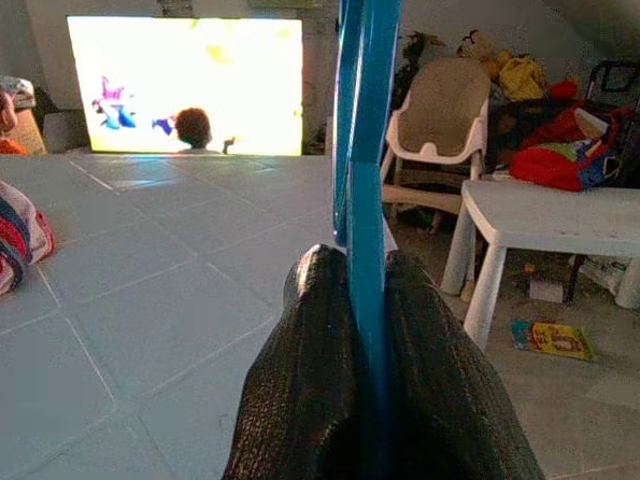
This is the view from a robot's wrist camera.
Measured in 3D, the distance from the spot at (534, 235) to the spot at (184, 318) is 1.045 metres.
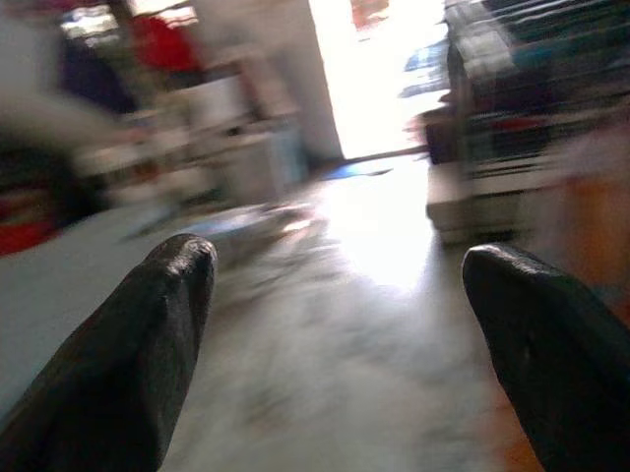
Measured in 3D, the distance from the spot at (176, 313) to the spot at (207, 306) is 0.022 metres.
